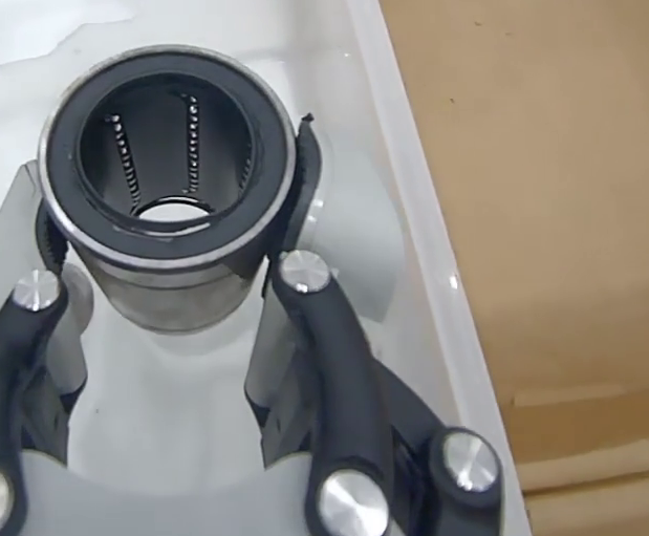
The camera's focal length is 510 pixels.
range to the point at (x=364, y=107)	13.7 cm
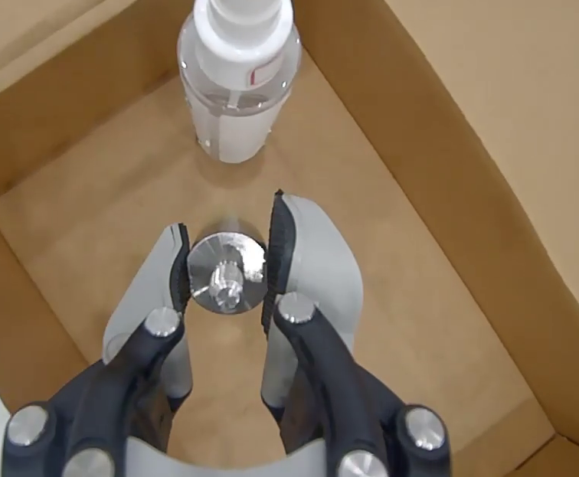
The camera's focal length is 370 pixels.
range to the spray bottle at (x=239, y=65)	9.3 cm
